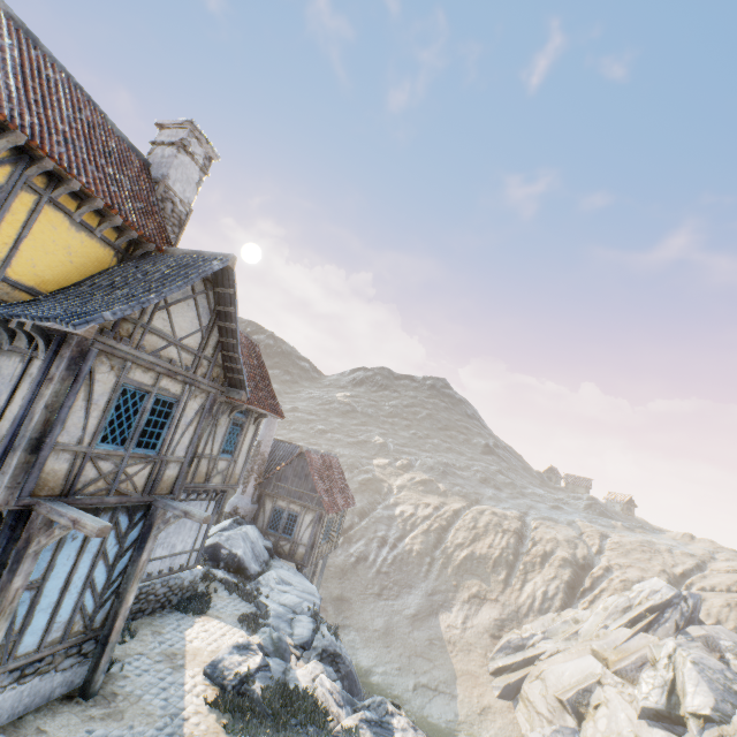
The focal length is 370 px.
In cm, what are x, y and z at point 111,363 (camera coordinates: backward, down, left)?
(-723, -10, 505)

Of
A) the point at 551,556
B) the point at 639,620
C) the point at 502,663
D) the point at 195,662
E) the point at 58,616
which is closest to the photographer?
the point at 58,616

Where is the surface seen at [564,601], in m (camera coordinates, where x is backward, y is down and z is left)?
(-38.66, 24.46, -20.60)

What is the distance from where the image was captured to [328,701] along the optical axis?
9391 millimetres

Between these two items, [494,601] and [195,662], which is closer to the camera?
[195,662]

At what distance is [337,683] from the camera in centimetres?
1034

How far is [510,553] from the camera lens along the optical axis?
46.9 m

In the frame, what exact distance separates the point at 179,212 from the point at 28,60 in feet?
14.7

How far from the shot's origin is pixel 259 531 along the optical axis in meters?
20.3

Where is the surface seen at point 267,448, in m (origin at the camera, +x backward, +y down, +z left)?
(-22.02, 4.78, 6.02)

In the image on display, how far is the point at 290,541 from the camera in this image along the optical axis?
20.5 metres

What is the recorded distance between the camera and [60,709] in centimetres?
734

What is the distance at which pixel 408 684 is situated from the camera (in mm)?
28484

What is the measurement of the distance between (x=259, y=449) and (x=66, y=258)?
15740 mm

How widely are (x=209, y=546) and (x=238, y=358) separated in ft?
37.3

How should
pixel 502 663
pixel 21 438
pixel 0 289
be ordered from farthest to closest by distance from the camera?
pixel 502 663 → pixel 0 289 → pixel 21 438

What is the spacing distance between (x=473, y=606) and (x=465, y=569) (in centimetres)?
549

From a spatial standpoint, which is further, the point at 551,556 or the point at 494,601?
the point at 551,556

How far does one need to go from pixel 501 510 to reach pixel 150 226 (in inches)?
2420

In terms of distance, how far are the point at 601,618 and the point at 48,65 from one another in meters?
46.3

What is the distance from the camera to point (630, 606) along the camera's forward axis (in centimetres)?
3070

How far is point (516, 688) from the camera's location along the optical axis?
2878 centimetres

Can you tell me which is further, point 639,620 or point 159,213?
point 639,620
